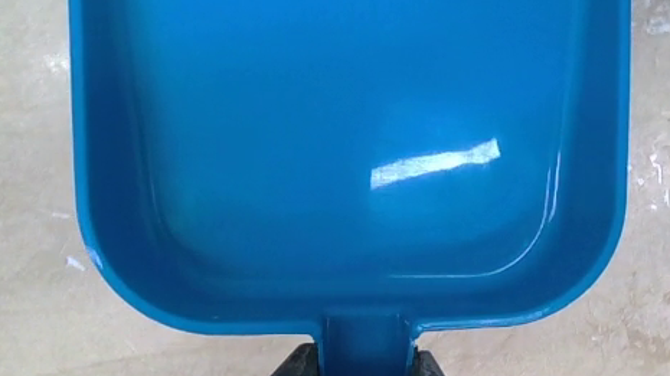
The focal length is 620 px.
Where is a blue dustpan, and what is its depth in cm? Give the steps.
Position in the image: (349, 65)
Edge pixels: (92, 252), (611, 252)
Size in pixels = 611 - 92 = 519 px
True size: about 11.0 cm
Distance = focal length * true size / size in pixels = 620 * 11.0 / 519 = 13.1 cm
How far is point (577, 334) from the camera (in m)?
0.259
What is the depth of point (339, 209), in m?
0.148
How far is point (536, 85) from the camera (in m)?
0.150
